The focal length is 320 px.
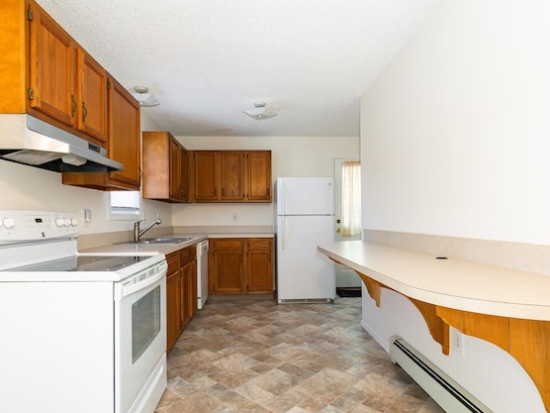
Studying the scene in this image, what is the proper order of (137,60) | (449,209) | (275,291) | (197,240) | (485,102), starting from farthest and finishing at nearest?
1. (275,291)
2. (197,240)
3. (137,60)
4. (449,209)
5. (485,102)

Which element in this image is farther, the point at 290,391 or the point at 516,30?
the point at 290,391

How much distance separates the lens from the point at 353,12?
6.43 feet

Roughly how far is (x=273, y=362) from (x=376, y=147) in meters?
2.05

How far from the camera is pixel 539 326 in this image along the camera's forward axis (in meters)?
1.07

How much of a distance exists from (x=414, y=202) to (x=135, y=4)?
215cm

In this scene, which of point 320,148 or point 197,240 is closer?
point 197,240

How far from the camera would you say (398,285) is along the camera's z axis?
1.13 meters

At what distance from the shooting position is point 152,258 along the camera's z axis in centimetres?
198

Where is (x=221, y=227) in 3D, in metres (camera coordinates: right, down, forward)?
(-0.85, 0.33, 5.07)

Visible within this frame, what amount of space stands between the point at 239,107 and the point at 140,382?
113 inches

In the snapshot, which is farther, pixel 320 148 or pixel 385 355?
pixel 320 148

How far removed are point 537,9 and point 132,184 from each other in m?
2.67

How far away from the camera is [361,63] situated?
2633mm

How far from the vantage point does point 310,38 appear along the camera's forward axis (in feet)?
7.37

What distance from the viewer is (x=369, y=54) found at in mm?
2488

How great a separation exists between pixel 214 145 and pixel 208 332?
2.86 m

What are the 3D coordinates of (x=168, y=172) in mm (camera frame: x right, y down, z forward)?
(-1184, -374, 3593)

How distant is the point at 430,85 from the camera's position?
2049mm

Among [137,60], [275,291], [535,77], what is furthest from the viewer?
[275,291]

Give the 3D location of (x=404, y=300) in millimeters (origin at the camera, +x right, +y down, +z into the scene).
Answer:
(945, 688, 2366)

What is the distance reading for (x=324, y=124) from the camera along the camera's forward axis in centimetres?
444

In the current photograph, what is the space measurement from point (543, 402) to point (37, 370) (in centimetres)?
201
